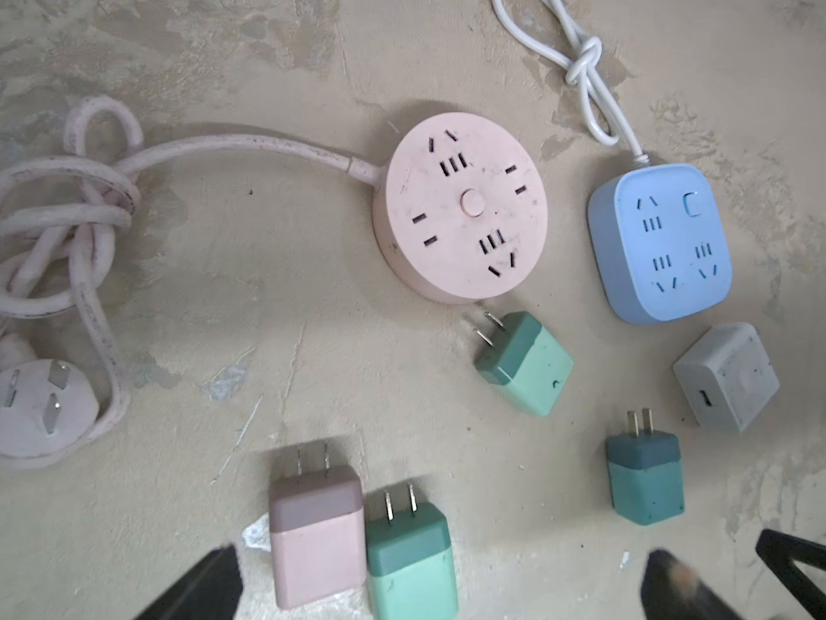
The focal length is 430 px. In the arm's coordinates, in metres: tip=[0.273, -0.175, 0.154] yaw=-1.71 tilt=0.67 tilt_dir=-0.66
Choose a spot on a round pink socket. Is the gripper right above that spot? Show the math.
Round pink socket: at (467, 208)
Spot straight below the gripper: (336, 413)
Error right in the image ≈ 0.064 m
Error up in the image ≈ 0.103 m
Image right, in the arm's axes = (cos(yaw), sin(yaw)) = (cos(-1.71), sin(-1.71)) = (-0.139, -0.990)
Image up, in the arm's axes = (-sin(yaw), cos(yaw)) = (0.990, -0.139)
Move = error right × image right + error up × image up = 0.064 × (-0.139, -0.990) + 0.103 × (0.990, -0.139) = (0.093, -0.078) m
Target = tip + move = (0.273, -0.175) + (0.093, -0.078) = (0.366, -0.253) m
Distance to move = √(0.093² + (-0.078)²) = 0.121 m
Lined up (within 0.02 m)? 0.121 ≥ 0.02, so no
